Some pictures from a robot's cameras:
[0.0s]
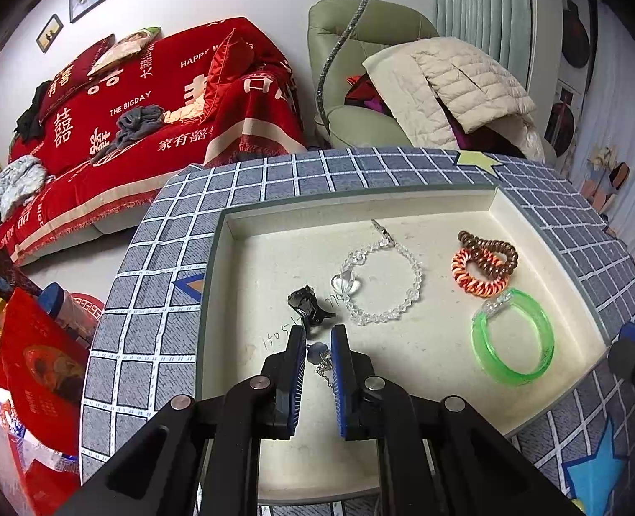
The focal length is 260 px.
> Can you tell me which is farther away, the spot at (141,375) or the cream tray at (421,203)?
The farther one is the cream tray at (421,203).
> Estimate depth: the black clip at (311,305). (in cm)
Around 16.1 cm.
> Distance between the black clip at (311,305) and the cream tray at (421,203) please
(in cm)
Approximately 15.4 cm.
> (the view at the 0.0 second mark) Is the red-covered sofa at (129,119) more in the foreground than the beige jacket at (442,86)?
No
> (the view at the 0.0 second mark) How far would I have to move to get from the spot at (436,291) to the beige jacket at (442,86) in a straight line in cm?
Close to 59.2 cm.
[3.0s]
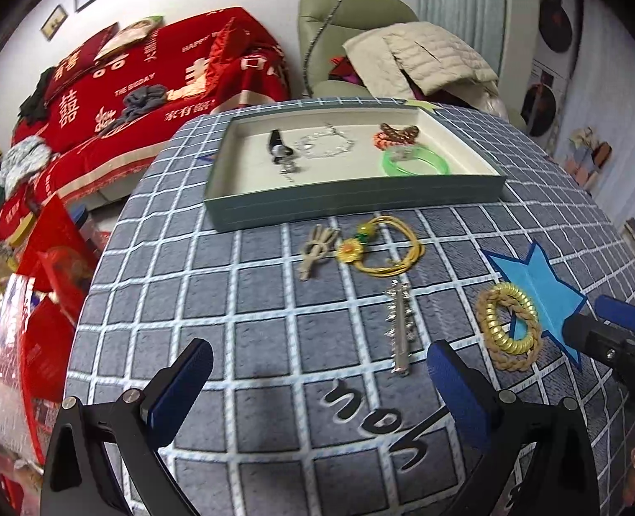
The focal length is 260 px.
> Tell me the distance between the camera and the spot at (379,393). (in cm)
12.4 cm or so.
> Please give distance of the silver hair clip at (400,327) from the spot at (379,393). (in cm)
The distance is about 4.3 cm.
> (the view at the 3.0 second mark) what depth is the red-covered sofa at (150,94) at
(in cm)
It's about 95.3 cm away.
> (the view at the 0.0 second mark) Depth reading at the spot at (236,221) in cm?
About 22.0 cm from the camera.
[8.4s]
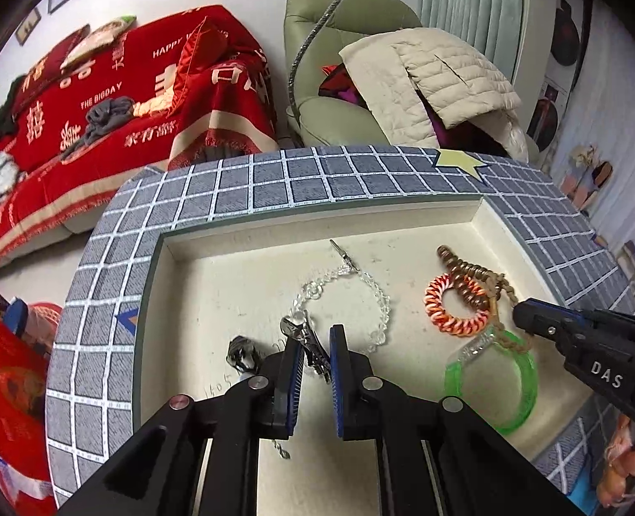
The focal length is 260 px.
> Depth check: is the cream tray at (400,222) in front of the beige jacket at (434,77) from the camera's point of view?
Yes
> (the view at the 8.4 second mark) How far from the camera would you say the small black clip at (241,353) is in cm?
Roughly 13.2 cm from the viewpoint.
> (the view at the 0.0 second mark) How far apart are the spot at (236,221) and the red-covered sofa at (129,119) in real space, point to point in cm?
Around 120.8 cm, point to point.
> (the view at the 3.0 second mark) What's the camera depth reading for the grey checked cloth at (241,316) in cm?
Looks like 15.8 cm.
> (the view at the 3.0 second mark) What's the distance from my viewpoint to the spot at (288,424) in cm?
About 11.5 cm from the camera.
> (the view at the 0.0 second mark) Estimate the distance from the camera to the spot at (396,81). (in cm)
57.5 cm from the camera.
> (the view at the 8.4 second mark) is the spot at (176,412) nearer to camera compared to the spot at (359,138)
Yes
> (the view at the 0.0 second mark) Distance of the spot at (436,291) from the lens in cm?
Roughly 18.0 cm.
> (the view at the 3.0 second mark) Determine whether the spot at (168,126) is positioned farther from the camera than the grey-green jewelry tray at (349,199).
Yes
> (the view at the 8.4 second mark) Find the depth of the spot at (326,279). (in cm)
18.1 cm from the camera.
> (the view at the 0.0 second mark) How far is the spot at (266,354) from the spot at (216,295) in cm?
Roughly 5.2 cm.
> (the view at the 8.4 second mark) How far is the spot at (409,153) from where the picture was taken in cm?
Around 32.3 cm.
